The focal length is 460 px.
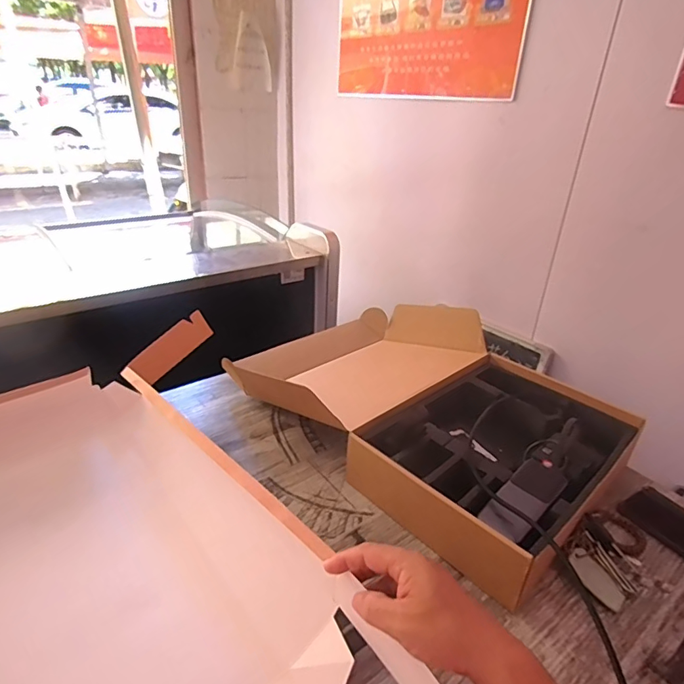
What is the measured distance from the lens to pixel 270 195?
2429mm

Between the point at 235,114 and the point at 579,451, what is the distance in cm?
219.6

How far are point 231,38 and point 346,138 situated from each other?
0.726m

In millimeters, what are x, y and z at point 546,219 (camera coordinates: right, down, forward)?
(616, -369, 1390)

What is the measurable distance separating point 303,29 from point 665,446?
2033mm

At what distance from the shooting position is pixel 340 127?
6.449 feet

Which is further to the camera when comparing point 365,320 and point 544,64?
point 544,64

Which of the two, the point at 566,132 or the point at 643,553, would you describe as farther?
the point at 566,132

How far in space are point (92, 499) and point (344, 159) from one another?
1782 mm

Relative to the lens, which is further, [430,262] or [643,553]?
[430,262]

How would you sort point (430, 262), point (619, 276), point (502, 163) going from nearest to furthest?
point (619, 276), point (502, 163), point (430, 262)

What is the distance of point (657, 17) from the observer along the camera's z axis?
1018 millimetres

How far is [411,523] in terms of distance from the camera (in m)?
0.566

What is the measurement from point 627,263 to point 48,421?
4.644 ft

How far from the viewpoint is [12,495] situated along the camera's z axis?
58.8 centimetres

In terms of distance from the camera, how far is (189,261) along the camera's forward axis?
100.68 inches

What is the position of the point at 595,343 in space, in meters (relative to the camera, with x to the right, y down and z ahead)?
(0.775, 0.005, 1.414)

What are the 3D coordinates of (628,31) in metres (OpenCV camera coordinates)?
(0.663, -0.719, 1.069)

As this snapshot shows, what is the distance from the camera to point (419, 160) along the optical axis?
1.746 meters

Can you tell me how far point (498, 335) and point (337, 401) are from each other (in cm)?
91.1

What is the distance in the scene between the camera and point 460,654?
1.091ft

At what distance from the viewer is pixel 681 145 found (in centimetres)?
107.4

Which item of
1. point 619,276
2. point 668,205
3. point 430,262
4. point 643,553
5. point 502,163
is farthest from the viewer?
point 430,262
